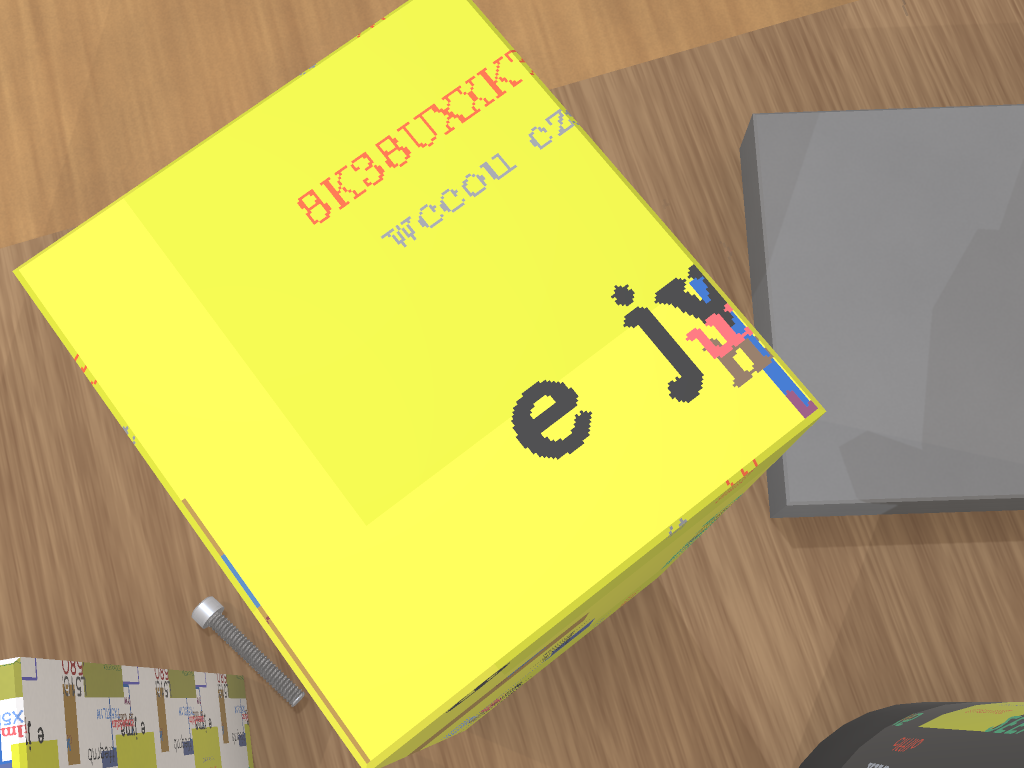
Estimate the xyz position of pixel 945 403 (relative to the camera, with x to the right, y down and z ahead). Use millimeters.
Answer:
(114, 5, 320)

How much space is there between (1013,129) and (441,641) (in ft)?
0.887

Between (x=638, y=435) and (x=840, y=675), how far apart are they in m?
0.213

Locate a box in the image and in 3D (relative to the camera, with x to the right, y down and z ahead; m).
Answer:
(419, 372), at (-0.011, -0.001, 0.143)

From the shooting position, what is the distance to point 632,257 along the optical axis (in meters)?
0.146

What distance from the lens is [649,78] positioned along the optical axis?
37.2 centimetres

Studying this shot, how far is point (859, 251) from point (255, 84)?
187mm

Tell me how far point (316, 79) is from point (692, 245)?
21.9cm

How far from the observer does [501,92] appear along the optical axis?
0.152 m

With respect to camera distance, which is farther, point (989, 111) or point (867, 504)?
point (989, 111)

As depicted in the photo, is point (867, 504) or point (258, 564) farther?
point (867, 504)

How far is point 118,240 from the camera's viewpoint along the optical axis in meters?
0.148

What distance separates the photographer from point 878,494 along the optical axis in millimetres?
314

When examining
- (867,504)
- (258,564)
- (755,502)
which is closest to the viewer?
(258,564)

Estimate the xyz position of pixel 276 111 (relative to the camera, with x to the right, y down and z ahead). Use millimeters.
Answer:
(-29, -34, 152)

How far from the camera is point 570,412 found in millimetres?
141

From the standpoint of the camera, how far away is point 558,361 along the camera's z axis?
14.3 centimetres

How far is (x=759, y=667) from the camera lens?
327 millimetres
